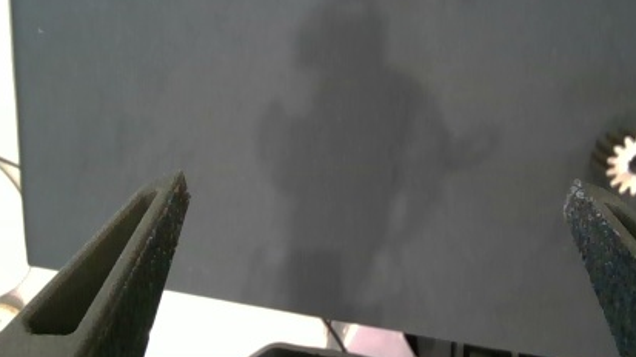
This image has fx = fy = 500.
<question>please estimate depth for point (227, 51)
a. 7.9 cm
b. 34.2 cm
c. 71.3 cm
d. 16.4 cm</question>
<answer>b</answer>
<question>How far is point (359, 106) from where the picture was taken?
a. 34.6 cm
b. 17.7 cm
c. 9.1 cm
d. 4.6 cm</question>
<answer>a</answer>
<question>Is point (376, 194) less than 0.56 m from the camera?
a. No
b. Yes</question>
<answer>b</answer>
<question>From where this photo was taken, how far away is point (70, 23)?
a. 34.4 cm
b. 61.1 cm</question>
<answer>a</answer>
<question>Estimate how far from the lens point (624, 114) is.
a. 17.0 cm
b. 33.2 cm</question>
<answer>b</answer>
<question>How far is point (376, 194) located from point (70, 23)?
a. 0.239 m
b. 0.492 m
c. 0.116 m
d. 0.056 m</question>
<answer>a</answer>
